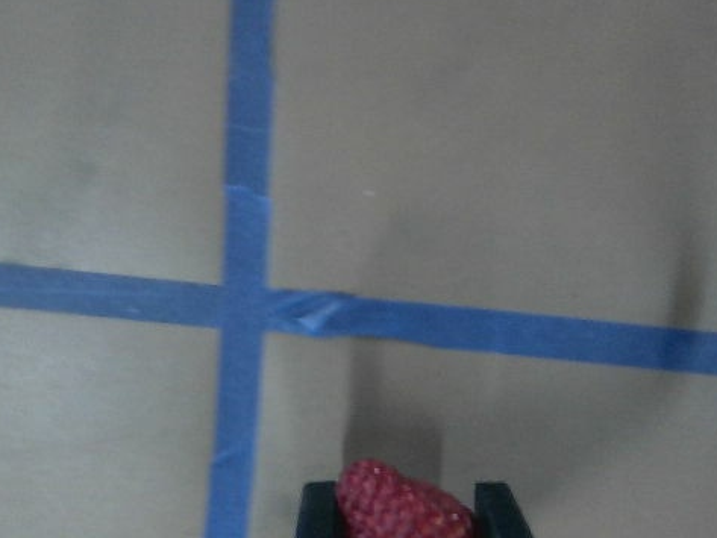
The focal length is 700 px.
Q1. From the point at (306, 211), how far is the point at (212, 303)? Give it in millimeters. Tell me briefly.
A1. The Euclidean distance from the point at (306, 211) to the point at (212, 303) measures 30mm.

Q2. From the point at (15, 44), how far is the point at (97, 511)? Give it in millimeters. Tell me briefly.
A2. The Euclidean distance from the point at (15, 44) to the point at (97, 511) measures 107mm.

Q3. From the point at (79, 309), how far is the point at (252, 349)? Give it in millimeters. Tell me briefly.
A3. The Euclidean distance from the point at (79, 309) to the point at (252, 349) measures 40mm.

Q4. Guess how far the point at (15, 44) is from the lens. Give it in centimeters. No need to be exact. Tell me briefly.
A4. The distance from the camera to the point at (15, 44) is 15cm.

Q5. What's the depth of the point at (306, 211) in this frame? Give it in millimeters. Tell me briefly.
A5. Along the camera's viewing axis, the point at (306, 211) is 155mm out.

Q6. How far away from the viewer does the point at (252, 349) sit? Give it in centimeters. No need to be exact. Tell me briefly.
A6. The point at (252, 349) lies at roughly 16cm from the camera.

